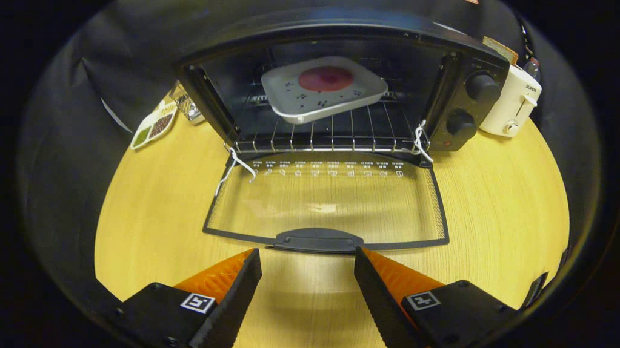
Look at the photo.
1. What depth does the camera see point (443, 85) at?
About 0.135 metres from the camera.
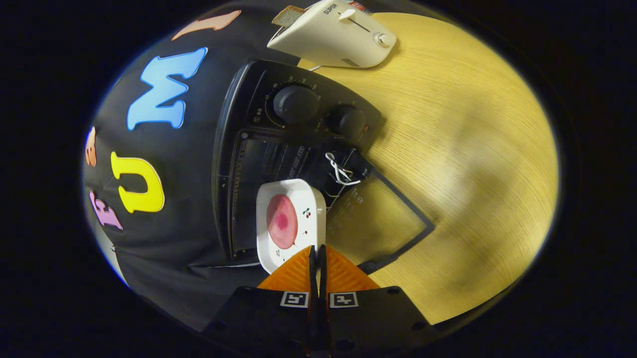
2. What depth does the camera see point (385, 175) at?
About 0.187 metres from the camera.
